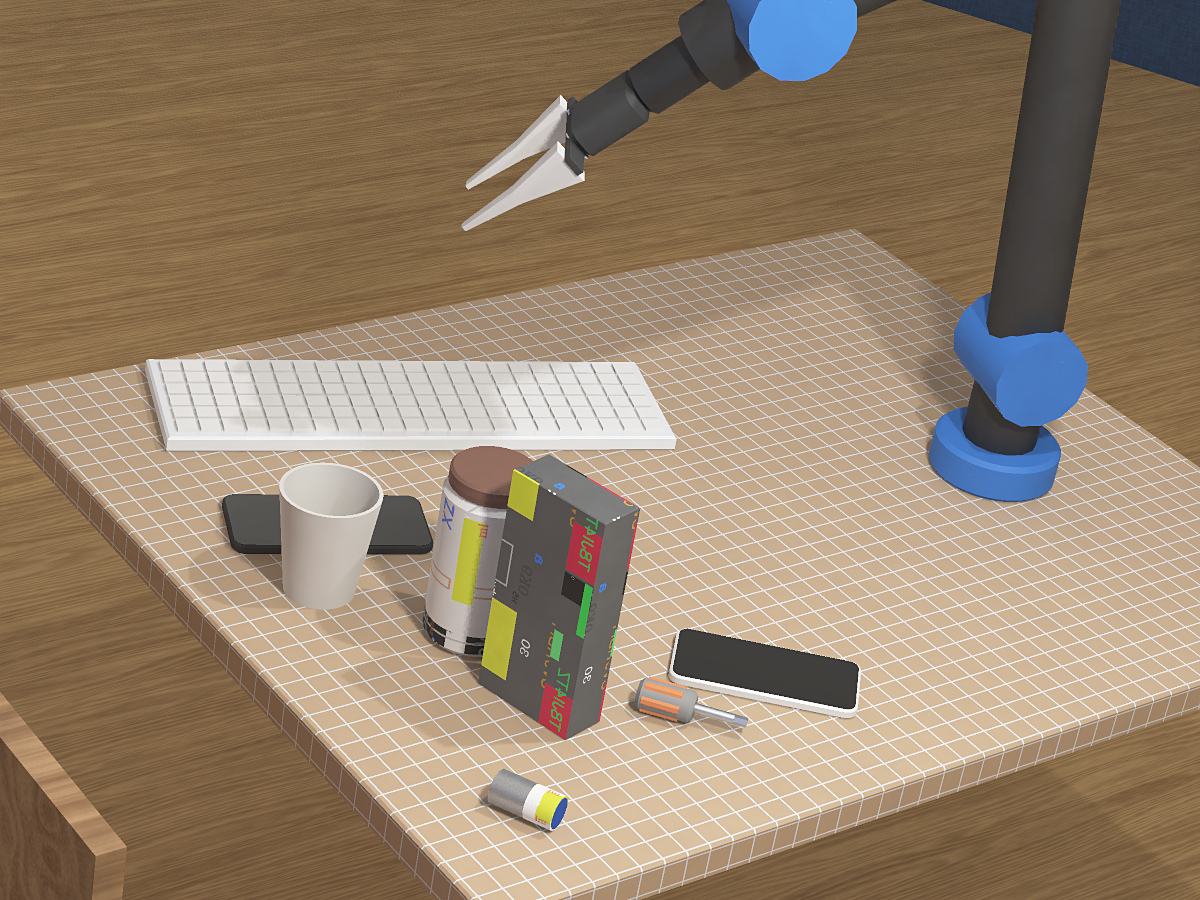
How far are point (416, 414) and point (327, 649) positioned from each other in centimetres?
33.9

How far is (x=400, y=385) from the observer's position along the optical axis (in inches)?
98.73

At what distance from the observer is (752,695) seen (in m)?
2.211

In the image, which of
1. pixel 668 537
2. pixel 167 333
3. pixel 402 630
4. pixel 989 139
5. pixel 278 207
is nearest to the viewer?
pixel 402 630

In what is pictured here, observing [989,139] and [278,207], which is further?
[989,139]

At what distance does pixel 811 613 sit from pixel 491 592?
0.967 ft

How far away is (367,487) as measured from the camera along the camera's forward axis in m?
2.233

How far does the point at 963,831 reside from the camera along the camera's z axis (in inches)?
124.71

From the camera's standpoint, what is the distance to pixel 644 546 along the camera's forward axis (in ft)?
7.803

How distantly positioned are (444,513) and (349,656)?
5.10 inches

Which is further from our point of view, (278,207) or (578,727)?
(278,207)

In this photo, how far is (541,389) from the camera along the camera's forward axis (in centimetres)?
254.1

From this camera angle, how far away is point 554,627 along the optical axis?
6.903 feet

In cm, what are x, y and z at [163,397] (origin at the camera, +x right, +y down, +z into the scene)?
(-36.0, -4.3, 243.5)

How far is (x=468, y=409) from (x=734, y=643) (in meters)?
0.362

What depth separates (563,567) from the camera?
2.080 m

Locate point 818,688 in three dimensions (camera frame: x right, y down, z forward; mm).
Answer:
(165, 180, 2227)
